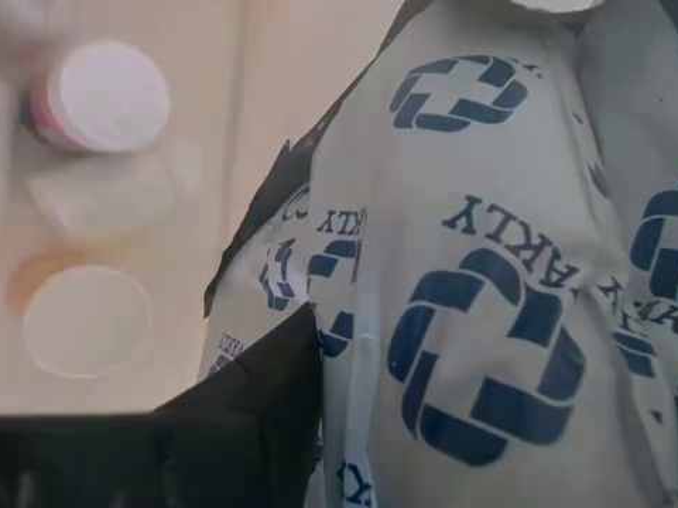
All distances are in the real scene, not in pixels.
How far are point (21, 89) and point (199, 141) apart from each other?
89 millimetres

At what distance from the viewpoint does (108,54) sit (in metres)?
0.171

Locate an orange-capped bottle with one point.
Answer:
[84, 318]

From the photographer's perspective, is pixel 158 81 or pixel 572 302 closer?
pixel 572 302

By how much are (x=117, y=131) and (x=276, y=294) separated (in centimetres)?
11.1

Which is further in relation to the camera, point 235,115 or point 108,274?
point 235,115

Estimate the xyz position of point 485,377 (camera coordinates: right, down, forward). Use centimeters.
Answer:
(2.2, 1.8, 6.8)

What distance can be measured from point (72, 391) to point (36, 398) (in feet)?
0.052

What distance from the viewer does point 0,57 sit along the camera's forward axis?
0.210 m

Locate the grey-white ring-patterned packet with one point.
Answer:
(513, 282)

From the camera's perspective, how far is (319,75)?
334 millimetres

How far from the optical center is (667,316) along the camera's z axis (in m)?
0.086

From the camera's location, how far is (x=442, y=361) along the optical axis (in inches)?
2.80

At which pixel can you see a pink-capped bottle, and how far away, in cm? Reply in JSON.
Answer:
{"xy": [96, 92], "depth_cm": 17.1}

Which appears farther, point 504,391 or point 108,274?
point 108,274

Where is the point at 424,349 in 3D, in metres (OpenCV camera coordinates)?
(0.014, 0.015, 0.074)

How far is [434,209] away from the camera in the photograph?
82mm

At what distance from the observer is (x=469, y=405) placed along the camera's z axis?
0.068 m

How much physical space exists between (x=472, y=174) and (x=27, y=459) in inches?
2.93

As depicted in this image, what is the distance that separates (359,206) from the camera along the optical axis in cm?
9.6
